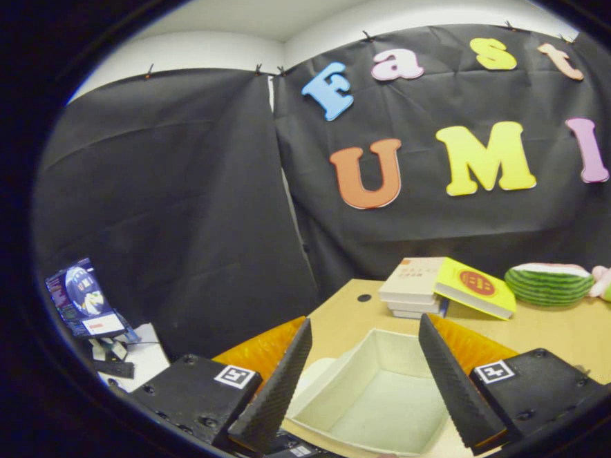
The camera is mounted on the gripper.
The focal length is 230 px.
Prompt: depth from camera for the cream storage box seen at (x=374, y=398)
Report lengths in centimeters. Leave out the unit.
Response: 32.3

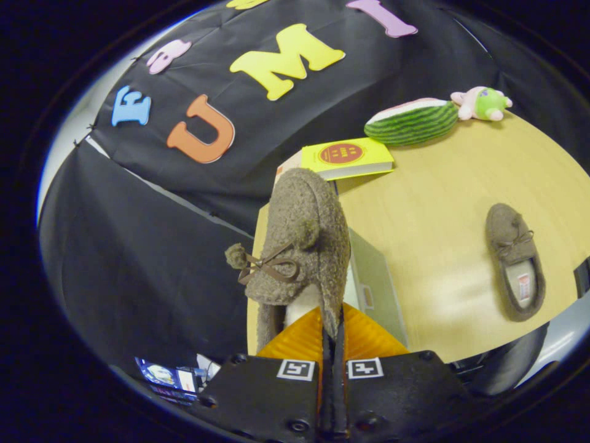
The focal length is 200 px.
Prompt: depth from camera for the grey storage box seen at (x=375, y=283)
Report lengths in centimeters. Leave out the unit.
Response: 28.2

